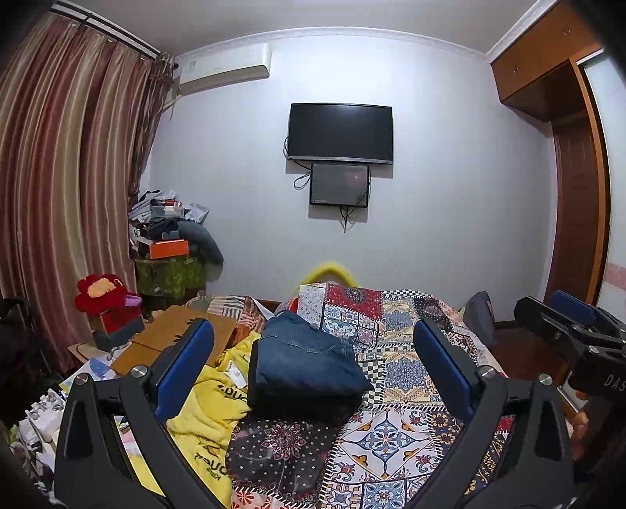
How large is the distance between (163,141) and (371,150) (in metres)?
1.820

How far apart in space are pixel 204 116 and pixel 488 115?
2.415m

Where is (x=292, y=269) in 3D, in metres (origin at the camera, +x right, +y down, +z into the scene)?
(-0.154, 0.129, 1.792)

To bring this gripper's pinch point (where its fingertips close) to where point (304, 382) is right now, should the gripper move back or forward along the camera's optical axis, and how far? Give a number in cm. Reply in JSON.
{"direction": "forward", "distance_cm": 28.5}

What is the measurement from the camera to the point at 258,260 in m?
1.810

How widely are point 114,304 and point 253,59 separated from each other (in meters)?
1.882

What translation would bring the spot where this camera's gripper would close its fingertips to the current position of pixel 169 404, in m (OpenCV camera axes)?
(-0.055, 0.024, -0.064)

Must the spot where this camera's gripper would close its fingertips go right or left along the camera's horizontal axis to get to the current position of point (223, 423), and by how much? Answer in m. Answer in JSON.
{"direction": "left", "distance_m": 0.182}

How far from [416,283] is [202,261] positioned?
1.672m

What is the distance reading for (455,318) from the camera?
0.874 m

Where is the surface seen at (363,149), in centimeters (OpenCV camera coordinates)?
(34.6, -70.0, 151.4)

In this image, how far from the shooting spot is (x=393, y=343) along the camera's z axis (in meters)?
0.747

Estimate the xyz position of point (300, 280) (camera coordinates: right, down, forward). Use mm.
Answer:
(-97, 212, 1800)

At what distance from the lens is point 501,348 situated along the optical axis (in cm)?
136.6

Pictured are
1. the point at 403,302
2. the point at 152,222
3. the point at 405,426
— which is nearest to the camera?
the point at 405,426

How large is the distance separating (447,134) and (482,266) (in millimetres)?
1091

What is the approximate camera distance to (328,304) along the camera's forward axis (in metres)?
0.878

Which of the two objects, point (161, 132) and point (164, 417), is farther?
point (161, 132)

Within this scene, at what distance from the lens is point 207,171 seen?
173.2cm

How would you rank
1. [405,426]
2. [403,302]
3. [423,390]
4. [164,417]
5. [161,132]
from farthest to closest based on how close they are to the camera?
1. [161,132]
2. [403,302]
3. [423,390]
4. [405,426]
5. [164,417]

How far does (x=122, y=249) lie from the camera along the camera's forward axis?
4.409ft

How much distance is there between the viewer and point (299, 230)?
173.3 cm

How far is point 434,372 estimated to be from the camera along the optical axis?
3.54 inches

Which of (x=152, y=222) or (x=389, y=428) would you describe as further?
(x=152, y=222)

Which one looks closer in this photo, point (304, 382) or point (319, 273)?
point (304, 382)

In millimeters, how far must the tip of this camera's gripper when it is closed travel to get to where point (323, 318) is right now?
705

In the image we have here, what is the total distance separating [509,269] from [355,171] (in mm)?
1581
